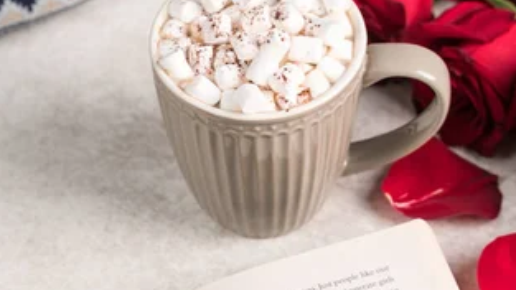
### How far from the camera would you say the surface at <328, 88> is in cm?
68.3

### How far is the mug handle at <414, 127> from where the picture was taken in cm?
74.4

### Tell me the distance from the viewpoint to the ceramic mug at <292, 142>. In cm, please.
69.2

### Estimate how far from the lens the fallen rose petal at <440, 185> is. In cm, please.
76.5

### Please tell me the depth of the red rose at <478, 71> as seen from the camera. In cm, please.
74.3

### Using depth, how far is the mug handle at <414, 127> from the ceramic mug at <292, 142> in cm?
7.5

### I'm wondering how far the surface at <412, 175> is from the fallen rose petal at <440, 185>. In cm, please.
1.3

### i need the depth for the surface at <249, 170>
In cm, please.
70.8

